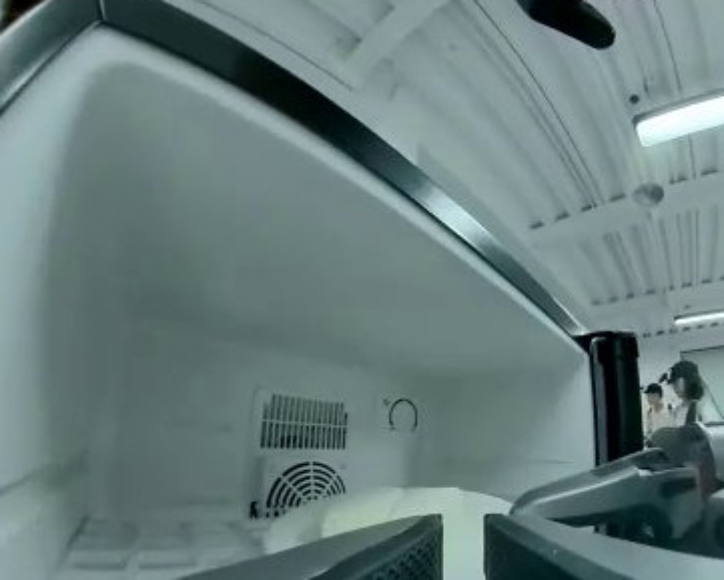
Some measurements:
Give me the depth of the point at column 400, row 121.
2.40 m.
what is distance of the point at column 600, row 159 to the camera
2.38 m.
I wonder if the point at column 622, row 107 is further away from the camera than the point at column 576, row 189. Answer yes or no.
No.
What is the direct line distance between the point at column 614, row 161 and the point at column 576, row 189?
0.53 m.
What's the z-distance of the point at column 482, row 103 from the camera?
2.36 m.
